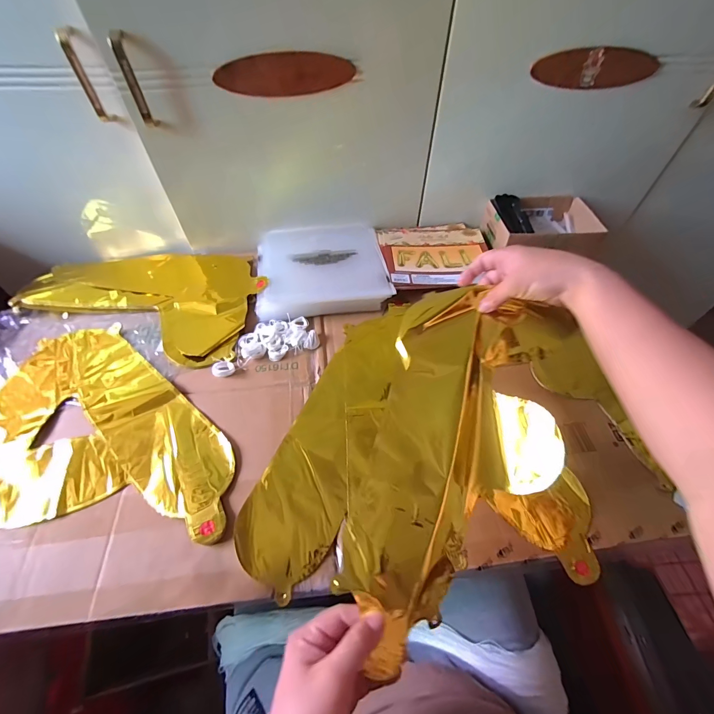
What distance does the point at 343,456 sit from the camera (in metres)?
0.434

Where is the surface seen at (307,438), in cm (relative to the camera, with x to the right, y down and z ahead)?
(-6.5, 10.6, 44.7)

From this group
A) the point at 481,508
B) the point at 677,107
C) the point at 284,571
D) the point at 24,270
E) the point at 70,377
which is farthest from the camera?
the point at 24,270

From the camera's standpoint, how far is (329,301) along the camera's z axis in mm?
568

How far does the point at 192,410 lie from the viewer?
0.470 m

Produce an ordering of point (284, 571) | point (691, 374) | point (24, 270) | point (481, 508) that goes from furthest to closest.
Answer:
1. point (24, 270)
2. point (481, 508)
3. point (284, 571)
4. point (691, 374)

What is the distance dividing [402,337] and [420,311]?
45 mm

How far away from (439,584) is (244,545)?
0.206 metres

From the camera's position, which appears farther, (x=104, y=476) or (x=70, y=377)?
(x=70, y=377)

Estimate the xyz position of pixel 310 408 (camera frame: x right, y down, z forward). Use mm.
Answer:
(-65, 71, 476)

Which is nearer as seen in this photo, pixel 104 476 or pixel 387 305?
pixel 104 476

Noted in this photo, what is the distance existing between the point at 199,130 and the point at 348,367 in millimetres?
482

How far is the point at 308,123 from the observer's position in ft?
2.114

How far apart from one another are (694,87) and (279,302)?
74.6 cm

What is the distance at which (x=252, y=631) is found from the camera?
0.498 m

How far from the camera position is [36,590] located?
0.354m

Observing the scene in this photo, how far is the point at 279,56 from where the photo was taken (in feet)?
1.555

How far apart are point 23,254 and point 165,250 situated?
0.429 metres

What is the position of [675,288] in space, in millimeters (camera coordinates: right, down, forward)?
(946, -204, 1013)

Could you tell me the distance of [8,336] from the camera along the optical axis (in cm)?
55.4

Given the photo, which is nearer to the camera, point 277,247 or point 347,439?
point 347,439

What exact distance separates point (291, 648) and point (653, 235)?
127.5cm

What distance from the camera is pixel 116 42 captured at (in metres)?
0.420
